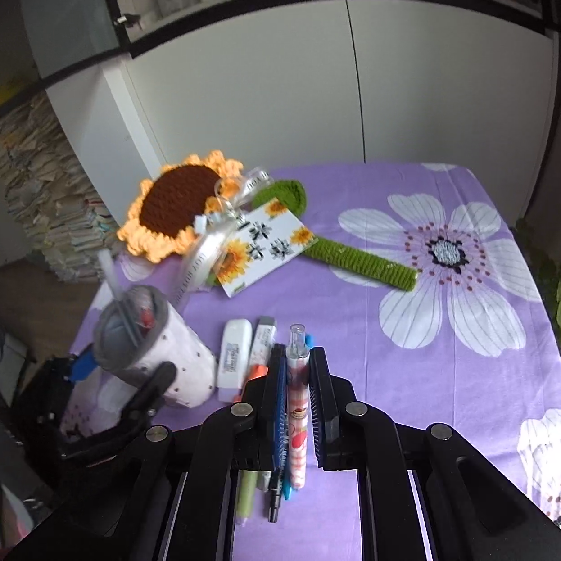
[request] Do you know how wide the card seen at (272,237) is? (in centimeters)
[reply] 10 centimeters wide.
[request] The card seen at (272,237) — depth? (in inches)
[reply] Around 12 inches.
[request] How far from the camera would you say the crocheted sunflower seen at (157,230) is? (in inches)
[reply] Depth: 13 inches.
